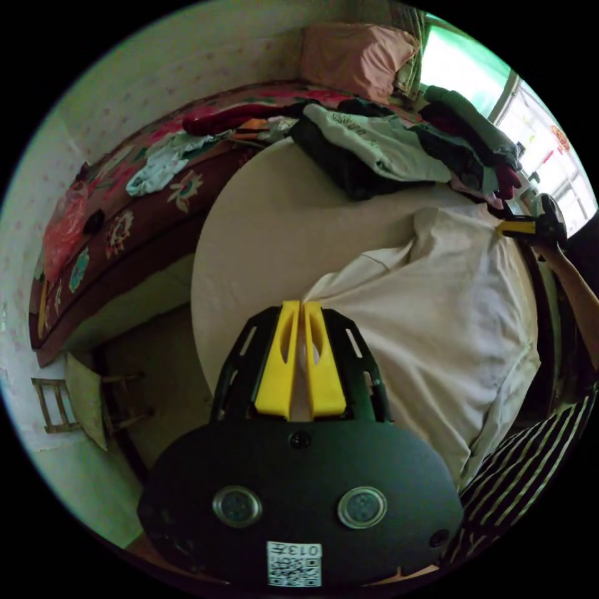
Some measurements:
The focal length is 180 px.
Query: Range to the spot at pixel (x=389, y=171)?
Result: 23.5 centimeters.
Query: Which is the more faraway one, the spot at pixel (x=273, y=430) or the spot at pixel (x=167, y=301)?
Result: The spot at pixel (x=167, y=301).
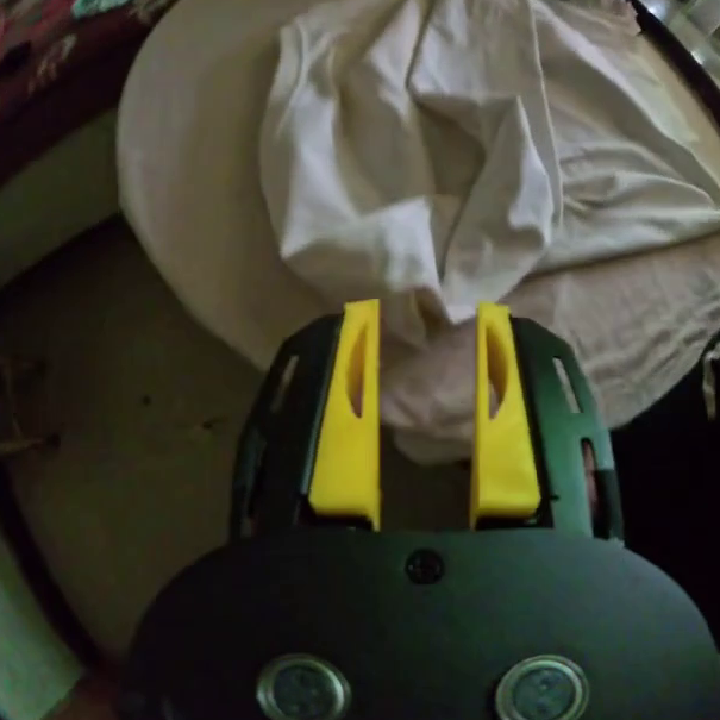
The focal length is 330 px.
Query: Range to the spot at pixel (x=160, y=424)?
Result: 106.8 centimeters.
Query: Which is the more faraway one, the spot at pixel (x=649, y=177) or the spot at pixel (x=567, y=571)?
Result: The spot at pixel (x=649, y=177).
